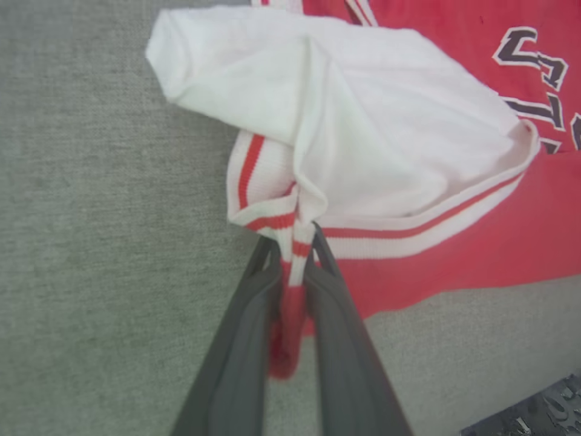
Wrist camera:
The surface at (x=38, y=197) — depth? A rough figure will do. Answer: Seen from the camera, the surface at (x=38, y=197) lies at a depth of 107 mm.
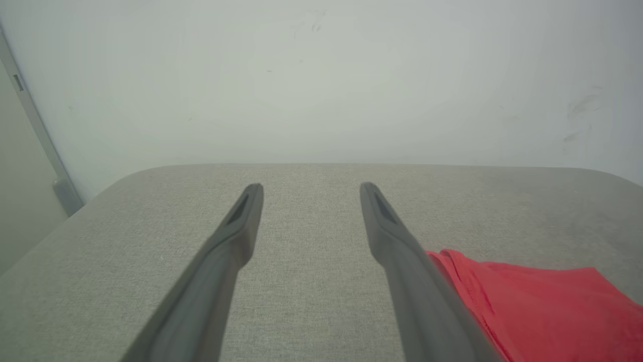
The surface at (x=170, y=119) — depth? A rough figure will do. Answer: Seen from the camera, the surface at (x=170, y=119) lies at a depth of 636 mm.
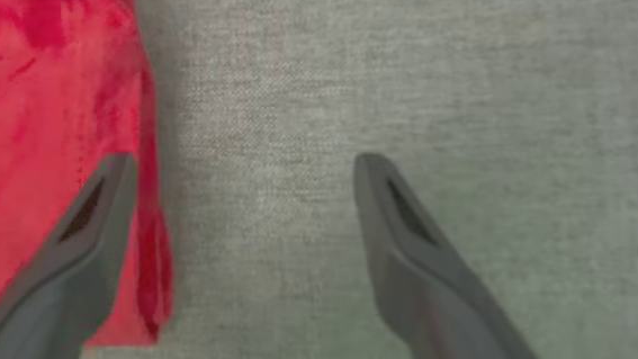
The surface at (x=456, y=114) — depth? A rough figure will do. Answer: Seen from the camera, the surface at (x=456, y=114) lies at a depth of 133 mm.
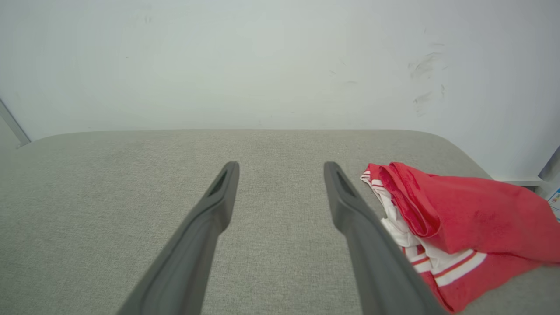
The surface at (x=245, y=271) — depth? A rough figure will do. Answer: Seen from the camera, the surface at (x=245, y=271) lies at a depth of 230 mm.
